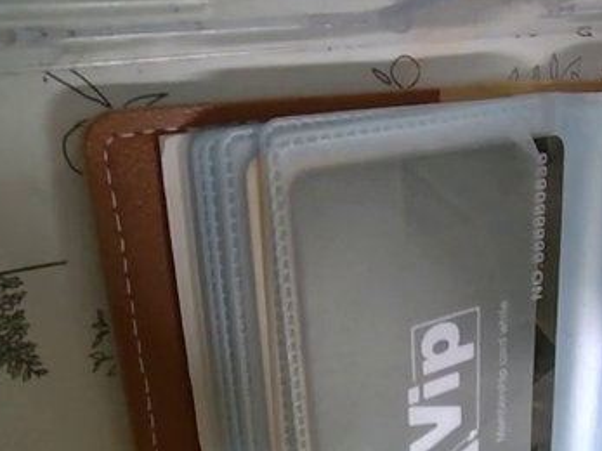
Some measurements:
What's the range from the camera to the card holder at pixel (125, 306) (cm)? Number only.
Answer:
9.6
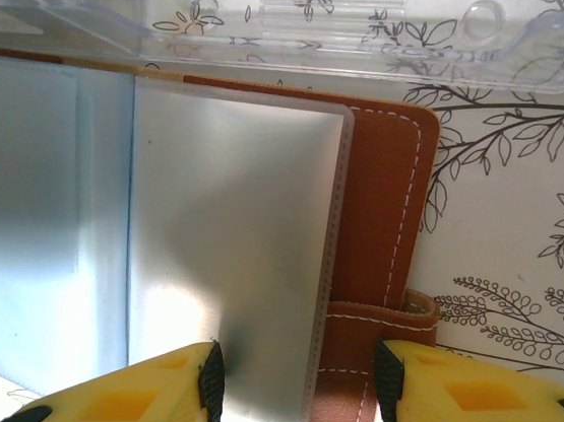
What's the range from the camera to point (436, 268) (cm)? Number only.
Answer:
8.9
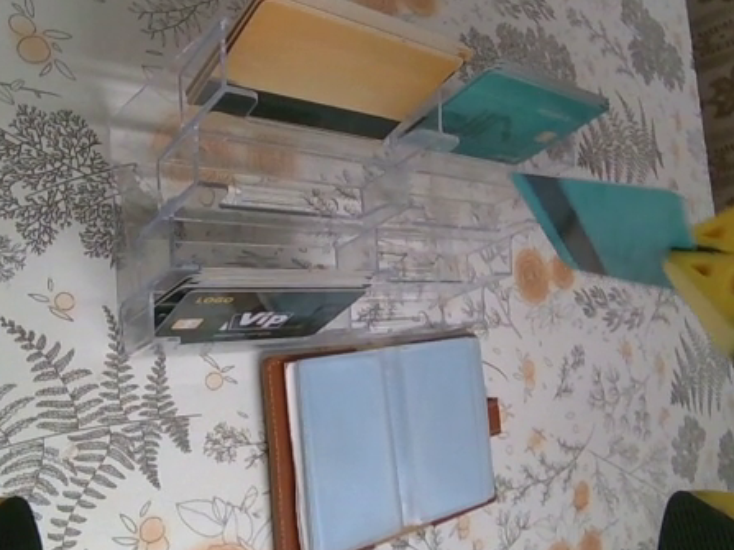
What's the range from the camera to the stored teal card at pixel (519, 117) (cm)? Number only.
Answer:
28.9
